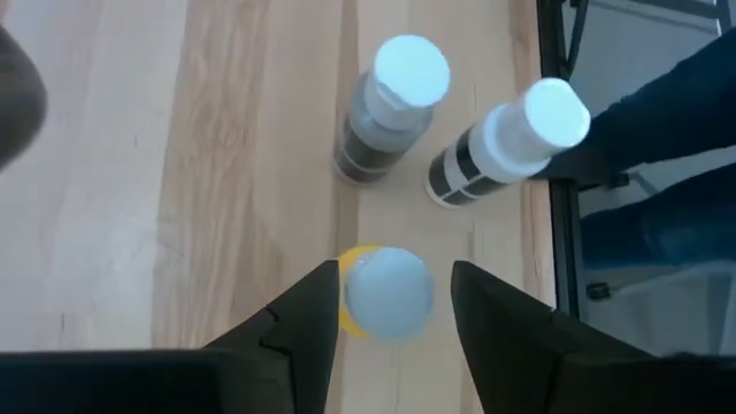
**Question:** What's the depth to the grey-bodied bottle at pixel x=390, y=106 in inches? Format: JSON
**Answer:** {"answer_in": 5.1}

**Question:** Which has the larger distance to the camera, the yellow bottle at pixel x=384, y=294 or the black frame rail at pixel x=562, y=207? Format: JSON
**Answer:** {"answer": "black frame rail"}

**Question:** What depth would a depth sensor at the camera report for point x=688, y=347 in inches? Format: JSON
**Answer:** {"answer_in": 47.1}

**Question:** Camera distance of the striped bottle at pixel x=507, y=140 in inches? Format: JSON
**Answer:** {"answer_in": 5.9}

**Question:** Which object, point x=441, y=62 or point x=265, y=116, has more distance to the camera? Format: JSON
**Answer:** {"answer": "point x=265, y=116"}

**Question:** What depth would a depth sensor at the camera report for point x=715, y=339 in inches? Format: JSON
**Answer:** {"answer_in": 46.9}

